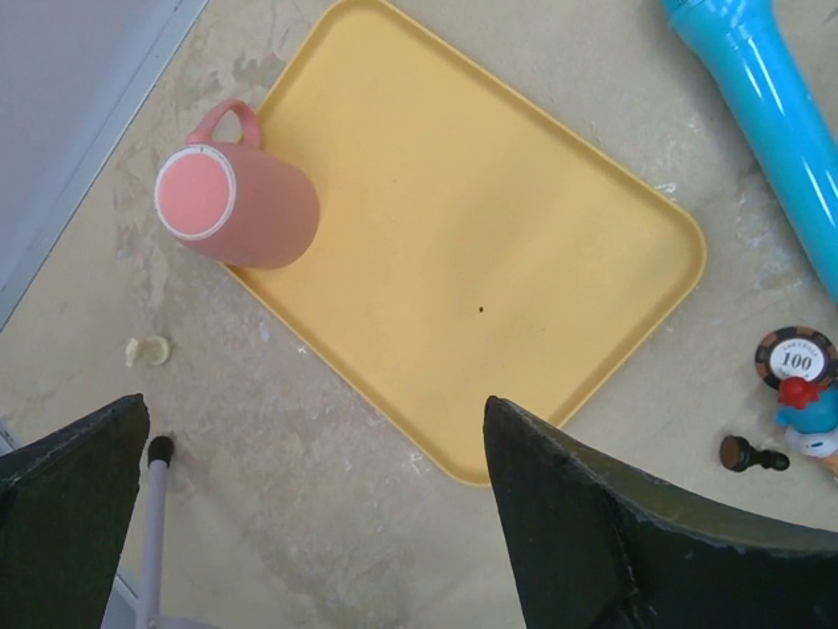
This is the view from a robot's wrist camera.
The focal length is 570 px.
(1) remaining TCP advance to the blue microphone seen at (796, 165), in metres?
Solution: 0.179 metres
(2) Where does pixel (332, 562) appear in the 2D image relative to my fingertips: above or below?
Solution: Below
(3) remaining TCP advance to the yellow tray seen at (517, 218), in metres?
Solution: 0.217 metres
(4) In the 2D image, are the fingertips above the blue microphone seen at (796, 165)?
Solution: No
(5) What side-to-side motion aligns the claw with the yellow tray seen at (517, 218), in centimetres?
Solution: Right by 12.2 centimetres
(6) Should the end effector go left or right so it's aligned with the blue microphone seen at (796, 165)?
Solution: Right
